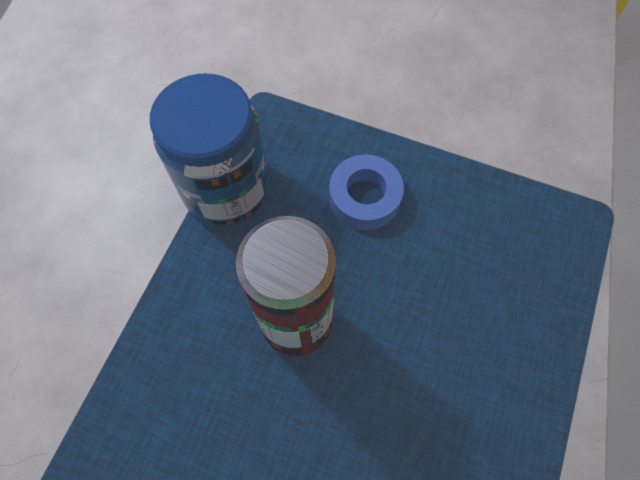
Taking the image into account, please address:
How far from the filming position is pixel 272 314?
0.290 metres

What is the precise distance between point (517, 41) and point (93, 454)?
19.66 inches

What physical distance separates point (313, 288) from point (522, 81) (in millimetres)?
333

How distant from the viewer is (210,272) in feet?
1.389

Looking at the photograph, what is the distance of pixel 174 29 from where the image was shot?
1.708 feet

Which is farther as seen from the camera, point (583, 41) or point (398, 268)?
point (583, 41)

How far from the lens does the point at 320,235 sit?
0.289 m

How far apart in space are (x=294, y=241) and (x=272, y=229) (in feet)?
0.045

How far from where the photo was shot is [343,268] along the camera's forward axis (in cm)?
42.4

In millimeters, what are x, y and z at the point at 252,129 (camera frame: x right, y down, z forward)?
(-46, -75, 367)

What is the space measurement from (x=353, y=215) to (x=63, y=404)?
0.251m

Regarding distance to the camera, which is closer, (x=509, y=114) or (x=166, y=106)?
(x=166, y=106)

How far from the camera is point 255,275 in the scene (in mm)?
280

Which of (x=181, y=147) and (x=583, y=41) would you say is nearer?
(x=181, y=147)

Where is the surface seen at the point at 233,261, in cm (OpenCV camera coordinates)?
(-6.8, 1.7, 42.7)

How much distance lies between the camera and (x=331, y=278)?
28.4 cm

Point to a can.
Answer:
[289,282]

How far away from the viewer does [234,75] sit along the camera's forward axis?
0.499 meters
